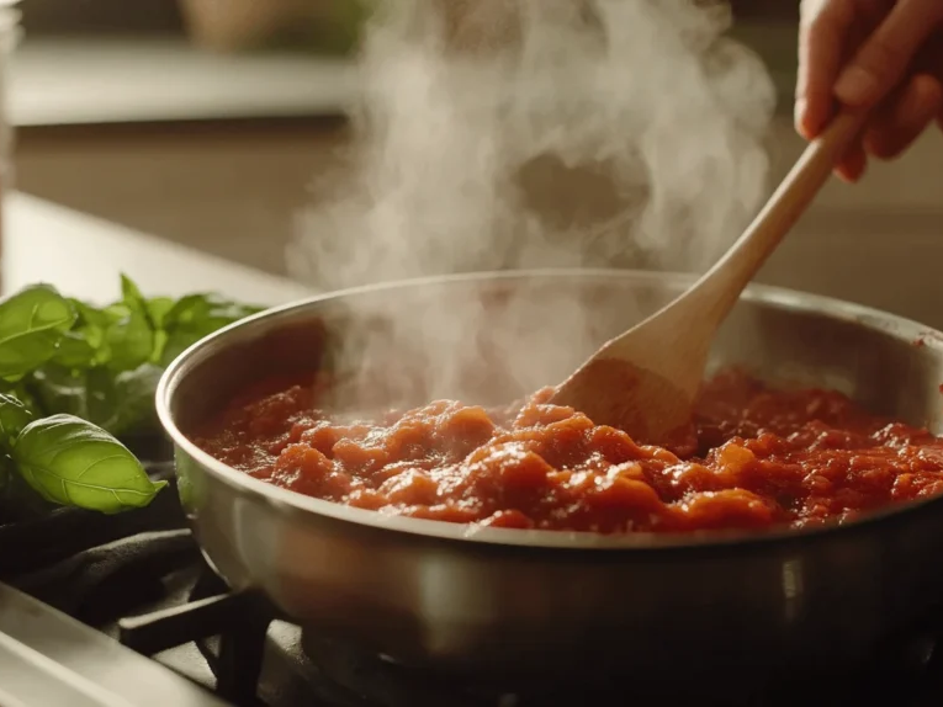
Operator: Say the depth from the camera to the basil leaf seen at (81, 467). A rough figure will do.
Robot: It's about 66 centimetres away.
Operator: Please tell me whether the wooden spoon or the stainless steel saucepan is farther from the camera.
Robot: It would be the wooden spoon.
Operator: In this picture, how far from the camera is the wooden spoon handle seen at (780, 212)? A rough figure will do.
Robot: The wooden spoon handle seen at (780, 212) sits about 78 centimetres away.
